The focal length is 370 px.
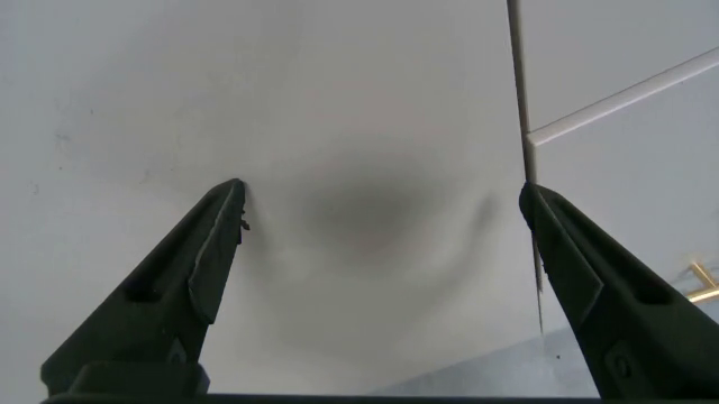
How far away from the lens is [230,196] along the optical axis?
0.134 metres
